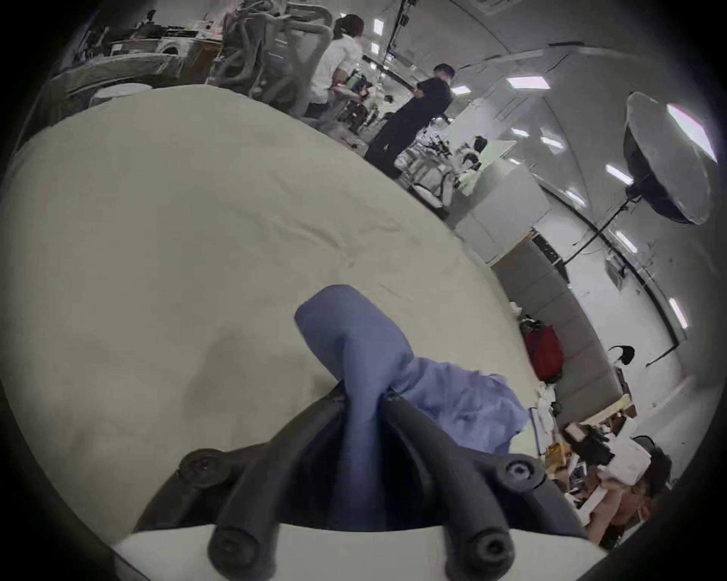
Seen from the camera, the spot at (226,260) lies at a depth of 19 centimetres.
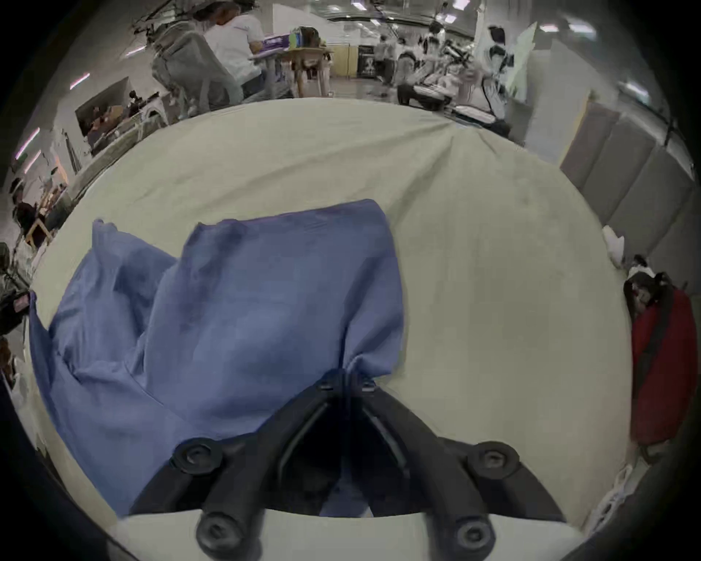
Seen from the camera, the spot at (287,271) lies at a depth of 13 centimetres.
